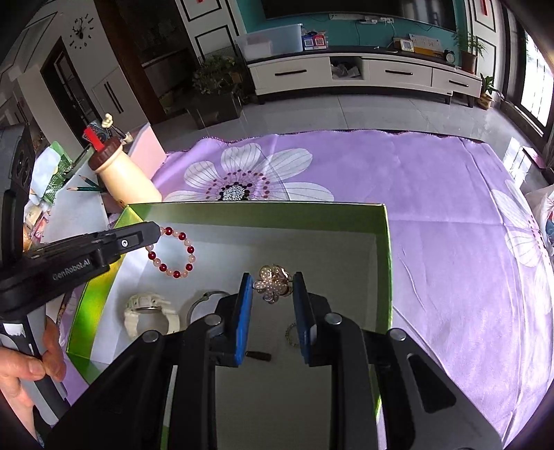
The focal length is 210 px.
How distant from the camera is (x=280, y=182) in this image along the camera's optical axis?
281 millimetres

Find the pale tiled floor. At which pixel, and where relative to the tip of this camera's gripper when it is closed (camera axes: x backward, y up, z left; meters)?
(346, 114), offset (-1.073, 0.756, -0.471)

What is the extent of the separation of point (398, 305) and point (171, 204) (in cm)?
23.3

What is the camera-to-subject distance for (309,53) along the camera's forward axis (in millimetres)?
1123

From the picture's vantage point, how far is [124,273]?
211mm

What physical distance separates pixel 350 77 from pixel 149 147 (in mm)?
1548

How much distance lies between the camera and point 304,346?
0.073 metres

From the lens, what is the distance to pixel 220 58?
1304mm

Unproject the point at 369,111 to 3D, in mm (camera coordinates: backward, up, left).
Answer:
(-1183, 766, -645)

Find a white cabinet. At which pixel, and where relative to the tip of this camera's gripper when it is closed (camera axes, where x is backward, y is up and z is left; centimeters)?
(364, 74), offset (-104.0, 113.6, -65.6)

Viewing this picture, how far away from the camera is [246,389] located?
139 millimetres

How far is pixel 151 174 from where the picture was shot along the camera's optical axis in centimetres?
37.2

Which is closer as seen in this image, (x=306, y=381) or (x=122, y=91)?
(x=306, y=381)

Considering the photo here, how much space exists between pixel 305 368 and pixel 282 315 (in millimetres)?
52

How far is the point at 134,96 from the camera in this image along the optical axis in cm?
169.1

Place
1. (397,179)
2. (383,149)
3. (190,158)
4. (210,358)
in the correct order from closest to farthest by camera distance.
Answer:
(210,358) → (397,179) → (383,149) → (190,158)

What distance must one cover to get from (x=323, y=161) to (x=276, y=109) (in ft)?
4.535

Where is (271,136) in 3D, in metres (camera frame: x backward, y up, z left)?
(-0.351, 0.155, 0.005)

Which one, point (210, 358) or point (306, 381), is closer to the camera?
point (210, 358)

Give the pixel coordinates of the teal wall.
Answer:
(340, 33)
